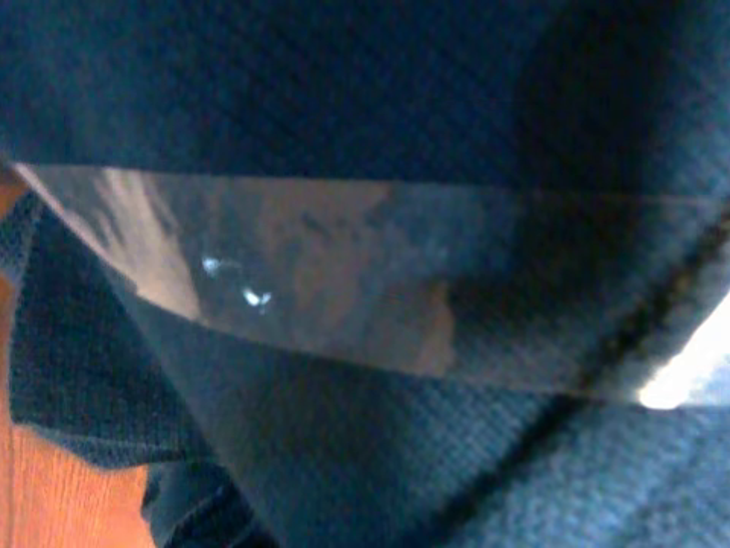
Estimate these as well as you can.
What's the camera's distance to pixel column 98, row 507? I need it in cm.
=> Estimated at 21.2 cm.
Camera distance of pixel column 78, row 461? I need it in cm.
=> 20.1 cm from the camera.
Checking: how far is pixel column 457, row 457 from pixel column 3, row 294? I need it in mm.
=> Just about 171 mm.
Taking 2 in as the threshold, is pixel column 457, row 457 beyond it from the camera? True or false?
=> True.
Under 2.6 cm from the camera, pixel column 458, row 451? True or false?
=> False.
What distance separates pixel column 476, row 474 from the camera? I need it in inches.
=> About 2.5 in.
